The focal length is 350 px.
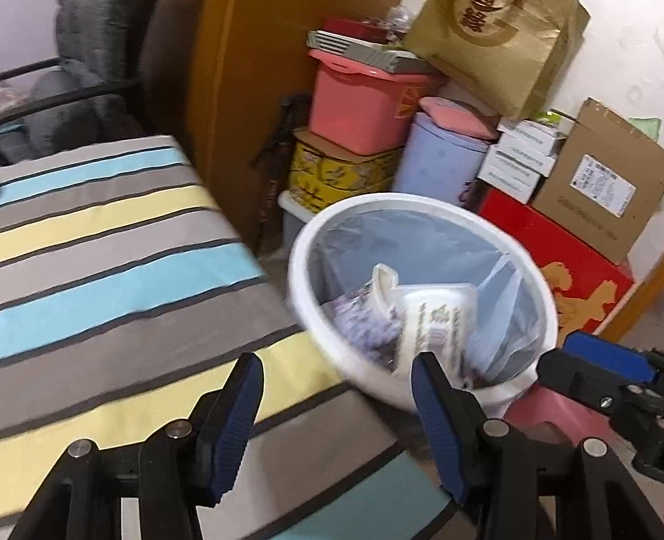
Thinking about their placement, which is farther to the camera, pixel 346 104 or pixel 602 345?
pixel 346 104

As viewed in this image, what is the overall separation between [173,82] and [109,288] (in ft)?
1.909

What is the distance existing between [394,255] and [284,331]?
203mm

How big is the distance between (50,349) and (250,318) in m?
0.143

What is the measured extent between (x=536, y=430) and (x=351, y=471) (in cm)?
72.9

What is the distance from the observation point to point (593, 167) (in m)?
0.521

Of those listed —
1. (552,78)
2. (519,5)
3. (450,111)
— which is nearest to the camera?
(519,5)

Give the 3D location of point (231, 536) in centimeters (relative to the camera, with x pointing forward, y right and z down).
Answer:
(12.8, -4.9, 12.7)

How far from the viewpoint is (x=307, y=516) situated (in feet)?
0.477

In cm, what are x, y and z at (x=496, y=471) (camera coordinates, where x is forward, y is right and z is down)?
(6.2, 3.6, 4.4)

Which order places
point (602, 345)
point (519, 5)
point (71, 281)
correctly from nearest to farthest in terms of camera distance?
point (602, 345), point (71, 281), point (519, 5)

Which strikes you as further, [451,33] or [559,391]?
[451,33]

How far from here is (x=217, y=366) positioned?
0.658 feet

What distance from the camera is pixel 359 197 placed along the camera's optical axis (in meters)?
0.355

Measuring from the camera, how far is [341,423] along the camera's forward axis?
192 mm

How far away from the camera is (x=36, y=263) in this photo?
21.2cm

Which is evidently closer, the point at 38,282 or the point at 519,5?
the point at 38,282

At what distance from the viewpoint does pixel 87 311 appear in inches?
7.84

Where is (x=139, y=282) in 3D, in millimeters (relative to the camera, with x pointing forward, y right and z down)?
(231, -141, 9)

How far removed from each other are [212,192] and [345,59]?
403 millimetres

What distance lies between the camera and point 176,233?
278 mm

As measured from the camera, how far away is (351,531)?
0.143 metres

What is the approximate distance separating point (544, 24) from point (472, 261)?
474 millimetres
